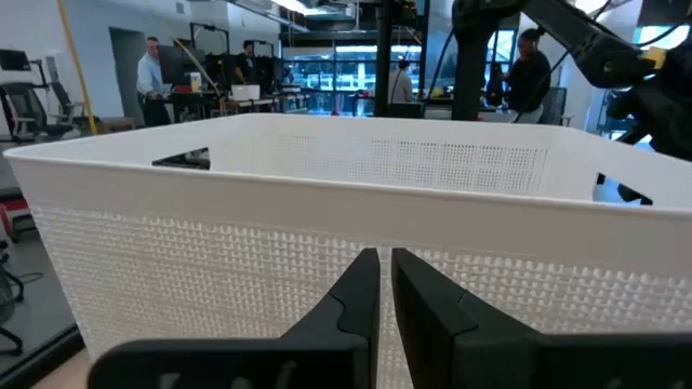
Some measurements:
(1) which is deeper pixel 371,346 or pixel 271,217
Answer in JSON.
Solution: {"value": "pixel 271,217"}
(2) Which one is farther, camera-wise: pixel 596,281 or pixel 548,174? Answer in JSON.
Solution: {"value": "pixel 548,174"}
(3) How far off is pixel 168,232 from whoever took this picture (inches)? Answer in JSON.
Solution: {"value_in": 6.6}
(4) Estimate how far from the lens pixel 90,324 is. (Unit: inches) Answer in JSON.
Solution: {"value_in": 8.3}
